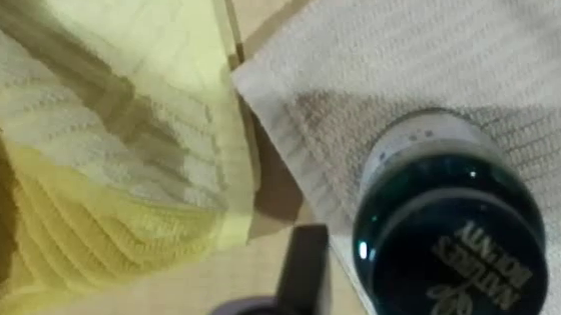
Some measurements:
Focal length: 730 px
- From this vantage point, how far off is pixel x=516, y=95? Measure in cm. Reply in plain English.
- Roughly 24.6 cm.
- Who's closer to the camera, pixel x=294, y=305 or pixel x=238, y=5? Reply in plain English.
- Looks like pixel x=294, y=305.
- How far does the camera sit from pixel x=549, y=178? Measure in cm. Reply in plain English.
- Roughly 24.8 cm.
